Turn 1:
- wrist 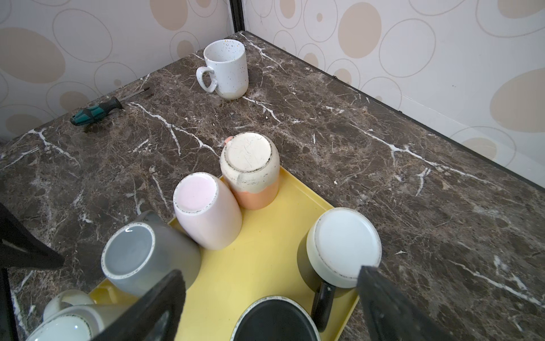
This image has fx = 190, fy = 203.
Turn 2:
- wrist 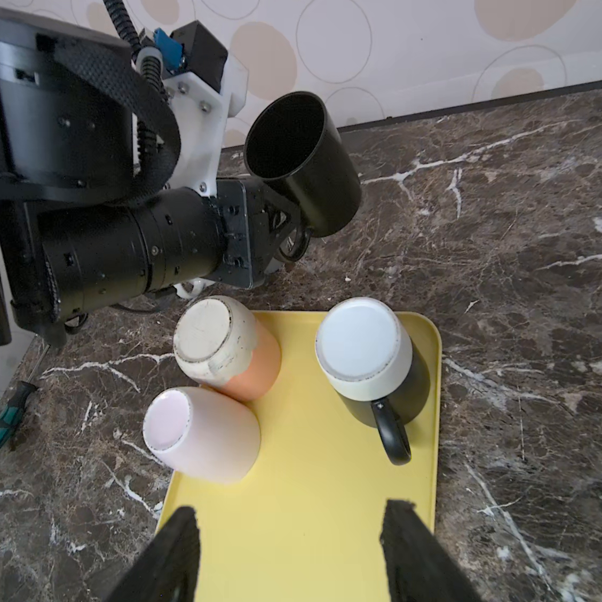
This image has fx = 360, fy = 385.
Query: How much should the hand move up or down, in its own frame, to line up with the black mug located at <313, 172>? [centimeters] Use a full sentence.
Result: In gripper coordinates, the vertical delta from the gripper's pointing axis to the black mug located at <313, 172> is 5.4 cm up.
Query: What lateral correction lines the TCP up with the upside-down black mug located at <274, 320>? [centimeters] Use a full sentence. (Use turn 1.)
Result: The lateral shift required before the jaws line up with the upside-down black mug located at <274, 320> is 0.3 cm right.
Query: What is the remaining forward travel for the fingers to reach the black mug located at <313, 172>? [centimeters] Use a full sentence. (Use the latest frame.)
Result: Looking down the gripper's axis, the fingertips are behind the black mug located at <313, 172> by 24.6 cm.
